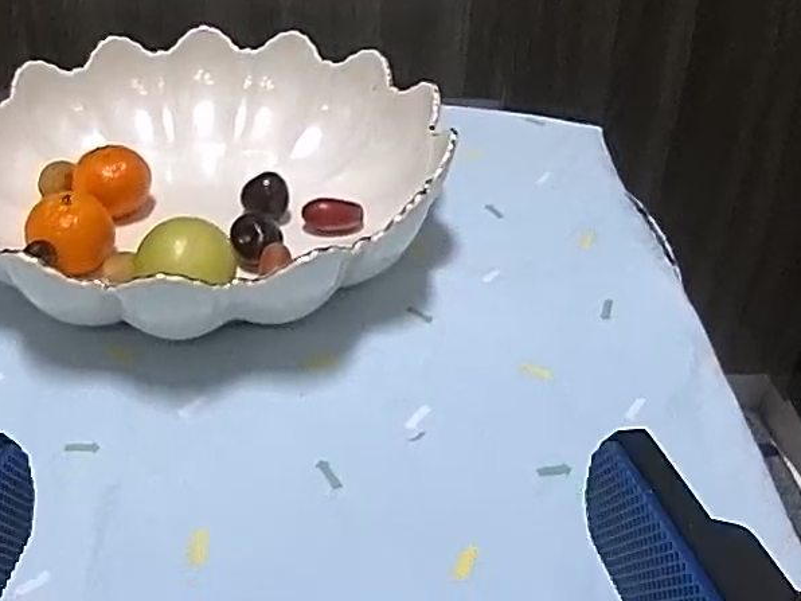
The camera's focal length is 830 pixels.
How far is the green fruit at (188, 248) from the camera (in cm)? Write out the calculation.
Physical span ≈ 4.5 cm
Edges: (140, 243), (236, 254)
Span in pixels = √((236 − 140)² + (254 − 243)²) = 97 px
Depth = focal length × physical span / span in pixels = 830 × 4.5 / 97 = 38.5 cm
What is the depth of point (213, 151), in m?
0.54
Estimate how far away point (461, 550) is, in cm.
28.3
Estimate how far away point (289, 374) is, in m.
0.37
